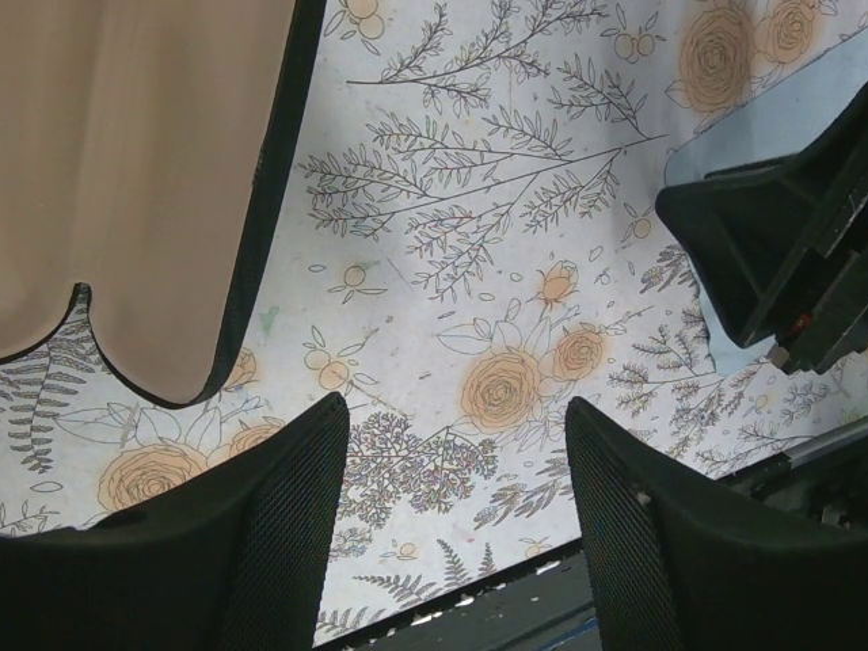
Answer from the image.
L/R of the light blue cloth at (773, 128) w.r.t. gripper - Right
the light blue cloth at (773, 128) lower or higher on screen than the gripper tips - Higher
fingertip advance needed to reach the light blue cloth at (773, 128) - 6.6 inches
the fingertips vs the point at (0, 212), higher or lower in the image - Lower
